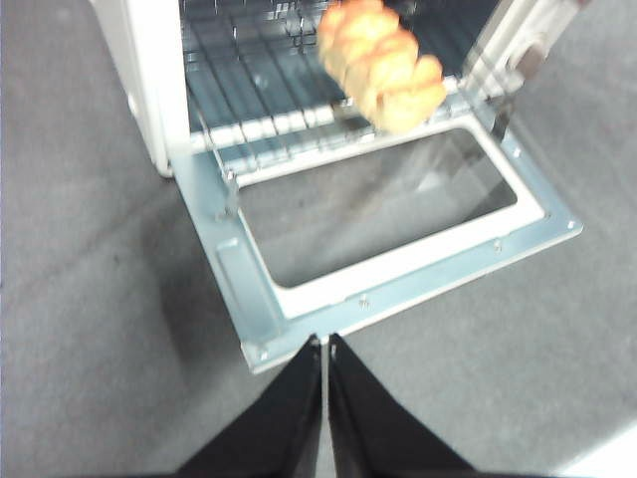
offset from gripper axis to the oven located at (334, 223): 8 millimetres right and 49 millimetres down
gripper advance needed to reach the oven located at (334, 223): 246 millimetres
